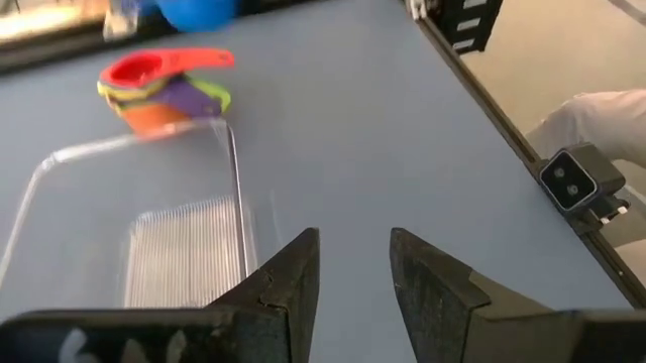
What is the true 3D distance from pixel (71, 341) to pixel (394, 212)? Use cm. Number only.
28.7
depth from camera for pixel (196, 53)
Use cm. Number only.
36.3
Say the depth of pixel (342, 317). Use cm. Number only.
26.2
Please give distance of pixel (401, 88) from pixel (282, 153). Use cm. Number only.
16.6
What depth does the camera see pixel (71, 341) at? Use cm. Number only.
3.6
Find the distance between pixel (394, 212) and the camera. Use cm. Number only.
30.8
